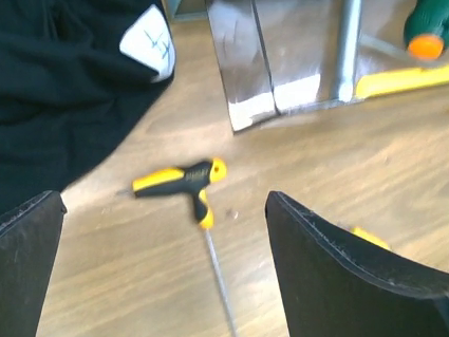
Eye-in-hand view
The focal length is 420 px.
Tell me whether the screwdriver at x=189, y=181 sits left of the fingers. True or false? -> false
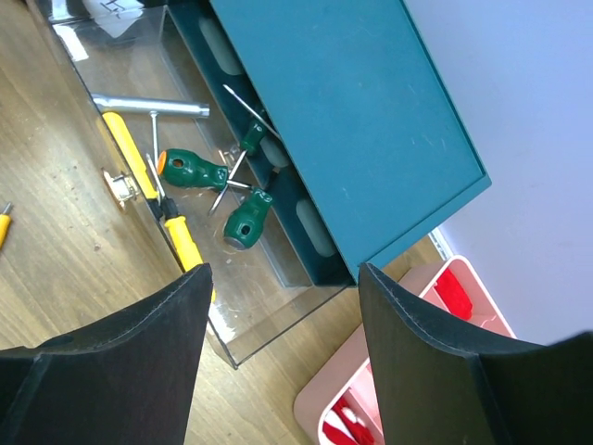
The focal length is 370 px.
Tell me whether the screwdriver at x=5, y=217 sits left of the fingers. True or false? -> true
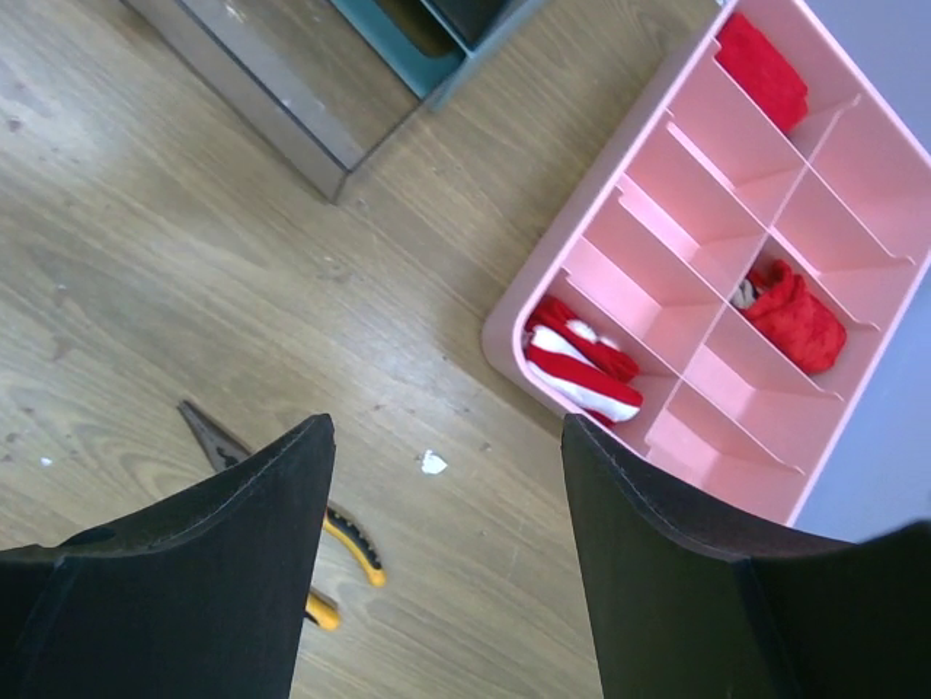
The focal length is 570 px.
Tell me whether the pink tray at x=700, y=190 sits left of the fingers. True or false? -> false
